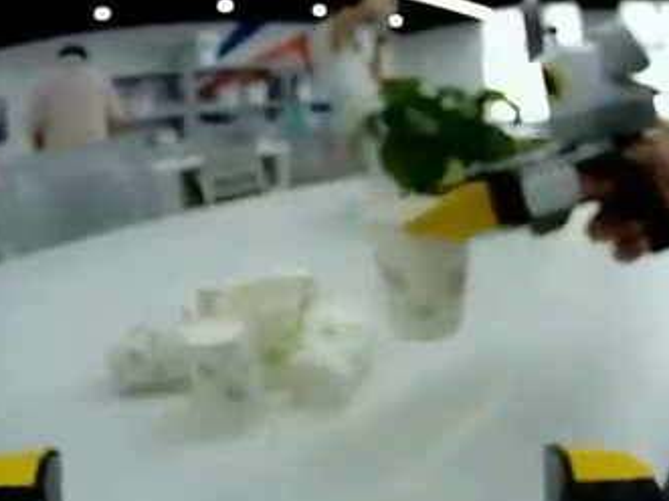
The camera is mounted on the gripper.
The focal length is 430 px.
Operator: Depth check: is pixel x=376, y=217 in front of pixel x=122, y=320 from the camera's point of view?
Robot: Yes.
Operator: Work out how far pixel x=542, y=392 is from the camera's viewpoint.
Robot: 333 mm.
Operator: depth from camera for pixel x=19, y=205
Robot: 891 mm.
Operator: Which is at a greater distance from the camera, pixel x=318, y=354 or pixel x=79, y=253?
Robot: Pixel x=79, y=253.
Operator: Range to pixel x=490, y=138?
Robot: 783 mm.
